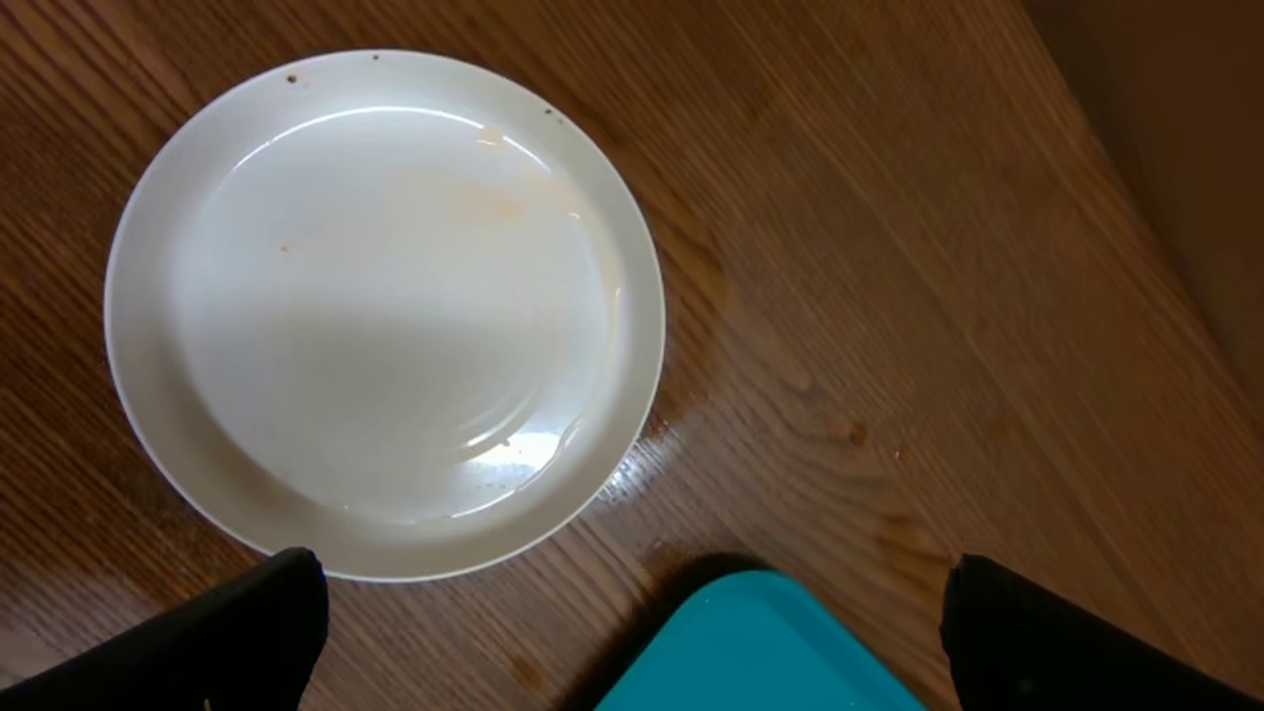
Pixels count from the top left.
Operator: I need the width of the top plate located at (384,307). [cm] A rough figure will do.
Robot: 19 centimeters
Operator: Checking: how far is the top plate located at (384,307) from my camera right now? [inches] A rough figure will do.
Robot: 10 inches
